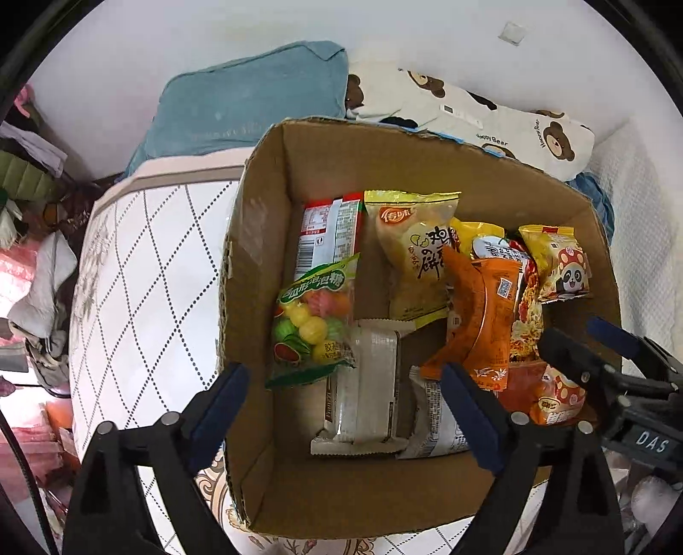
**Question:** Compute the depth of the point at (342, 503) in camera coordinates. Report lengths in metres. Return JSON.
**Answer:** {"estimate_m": 0.124}

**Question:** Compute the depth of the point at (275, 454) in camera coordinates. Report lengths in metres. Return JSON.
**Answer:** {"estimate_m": 0.183}

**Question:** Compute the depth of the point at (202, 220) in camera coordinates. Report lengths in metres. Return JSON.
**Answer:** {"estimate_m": 0.231}

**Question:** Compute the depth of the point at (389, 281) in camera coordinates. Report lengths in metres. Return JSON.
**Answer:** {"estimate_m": 0.233}

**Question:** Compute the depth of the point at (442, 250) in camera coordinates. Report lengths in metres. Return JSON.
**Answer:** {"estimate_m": 0.198}

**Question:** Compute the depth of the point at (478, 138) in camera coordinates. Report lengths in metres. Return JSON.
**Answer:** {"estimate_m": 0.687}

